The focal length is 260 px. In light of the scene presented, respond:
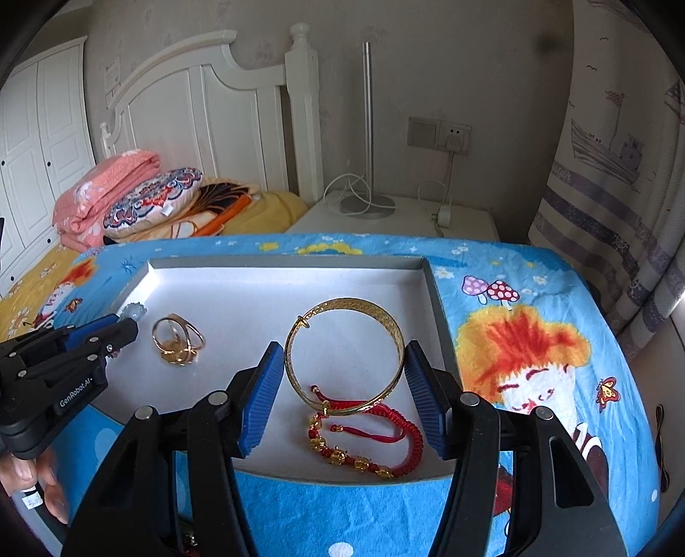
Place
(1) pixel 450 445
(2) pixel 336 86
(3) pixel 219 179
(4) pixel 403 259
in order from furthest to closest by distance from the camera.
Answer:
(3) pixel 219 179 > (2) pixel 336 86 > (4) pixel 403 259 > (1) pixel 450 445

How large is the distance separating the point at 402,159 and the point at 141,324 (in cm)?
72.5

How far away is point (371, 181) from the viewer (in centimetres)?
67.8

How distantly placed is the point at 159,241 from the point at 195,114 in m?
0.764

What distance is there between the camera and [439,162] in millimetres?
653

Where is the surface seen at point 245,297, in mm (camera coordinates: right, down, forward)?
(-85, 12, 218)

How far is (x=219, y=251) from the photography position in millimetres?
283

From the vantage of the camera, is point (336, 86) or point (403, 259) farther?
point (336, 86)

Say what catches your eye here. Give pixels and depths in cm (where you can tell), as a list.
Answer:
- red cord bracelet (373, 441)
- white nightstand (398, 219): 63.5 cm
- curtain (608, 172)
- shallow white tray (240, 274): 23.1 cm
- gold bangle (390, 326)

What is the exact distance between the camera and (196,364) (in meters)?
0.170

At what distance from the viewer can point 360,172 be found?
0.753 m

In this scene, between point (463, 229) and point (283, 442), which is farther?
point (463, 229)

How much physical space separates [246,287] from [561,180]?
56.1 cm

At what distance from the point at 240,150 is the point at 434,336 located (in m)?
0.889

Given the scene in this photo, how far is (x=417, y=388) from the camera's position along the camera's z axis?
9.2 centimetres

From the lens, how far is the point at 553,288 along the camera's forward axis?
0.225m

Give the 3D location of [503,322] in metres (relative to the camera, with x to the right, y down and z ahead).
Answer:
(0.137, 0.034, 0.196)

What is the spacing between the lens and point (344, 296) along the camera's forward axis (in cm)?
21.6
